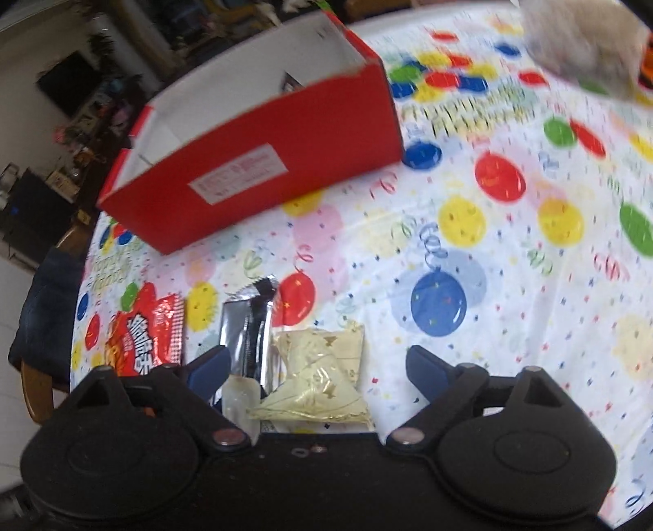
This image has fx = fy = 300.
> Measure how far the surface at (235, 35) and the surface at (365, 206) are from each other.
About 4.15 m.
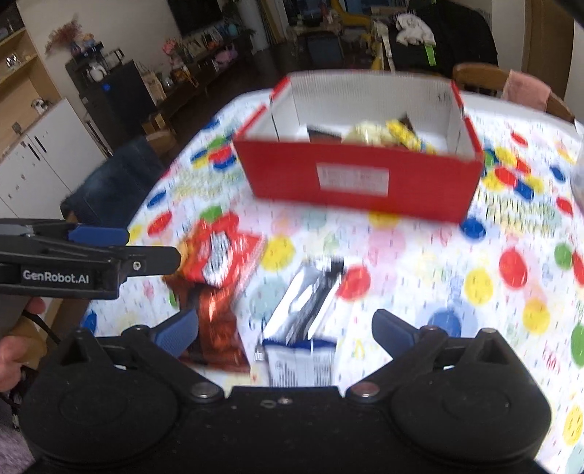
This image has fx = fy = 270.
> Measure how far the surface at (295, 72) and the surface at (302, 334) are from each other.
About 3.14 m.
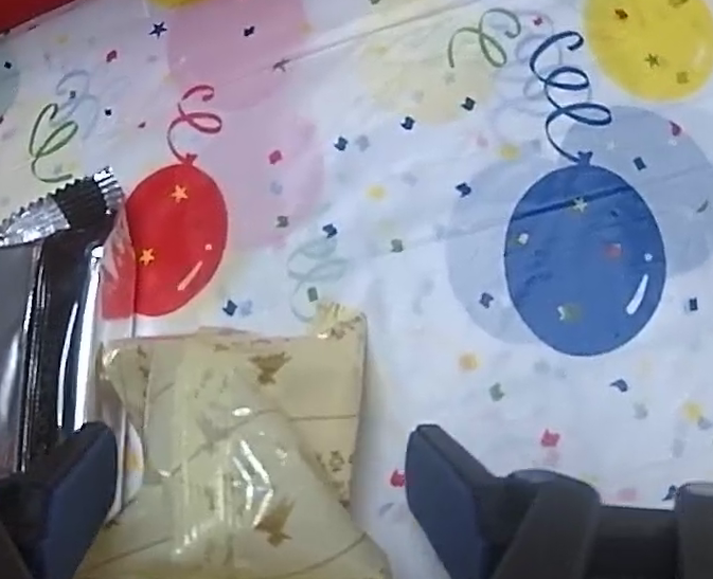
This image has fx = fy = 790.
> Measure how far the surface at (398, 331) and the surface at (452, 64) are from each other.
About 0.07 m.
